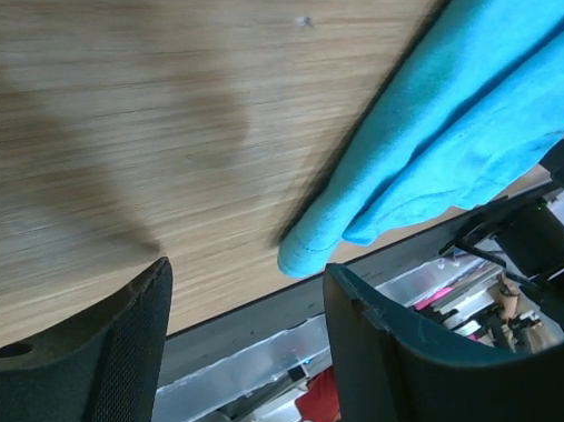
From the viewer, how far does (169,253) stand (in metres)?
0.152

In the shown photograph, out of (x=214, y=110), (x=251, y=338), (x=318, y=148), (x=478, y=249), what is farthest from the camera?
(x=478, y=249)

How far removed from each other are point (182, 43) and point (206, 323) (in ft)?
0.661

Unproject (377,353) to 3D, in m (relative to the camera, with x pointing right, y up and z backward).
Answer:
(0.019, -0.028, -0.088)

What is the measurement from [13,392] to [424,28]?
0.395 feet

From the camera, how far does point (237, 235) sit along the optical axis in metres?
0.170

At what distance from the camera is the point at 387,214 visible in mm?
204

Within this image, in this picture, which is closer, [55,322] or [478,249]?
[55,322]

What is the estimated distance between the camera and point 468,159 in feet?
0.688

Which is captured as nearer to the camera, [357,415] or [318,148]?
[357,415]

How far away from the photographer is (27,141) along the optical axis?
0.260ft

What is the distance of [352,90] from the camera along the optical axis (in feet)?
0.410

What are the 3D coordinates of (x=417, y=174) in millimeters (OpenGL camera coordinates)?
(56, 15, -184)

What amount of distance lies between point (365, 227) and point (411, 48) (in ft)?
0.302

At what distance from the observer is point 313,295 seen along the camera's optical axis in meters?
0.333

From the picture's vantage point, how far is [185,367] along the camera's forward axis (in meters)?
0.310

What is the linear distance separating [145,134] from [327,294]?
0.253ft

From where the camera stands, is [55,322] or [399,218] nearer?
[55,322]

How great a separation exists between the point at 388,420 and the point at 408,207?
15.0 cm

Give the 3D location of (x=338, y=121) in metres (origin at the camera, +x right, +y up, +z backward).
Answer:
(0.017, 0.028, -0.136)

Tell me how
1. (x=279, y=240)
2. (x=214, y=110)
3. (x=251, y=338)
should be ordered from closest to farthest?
(x=214, y=110) → (x=279, y=240) → (x=251, y=338)

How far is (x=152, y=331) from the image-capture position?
0.119 m

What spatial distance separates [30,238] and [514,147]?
22.7 cm
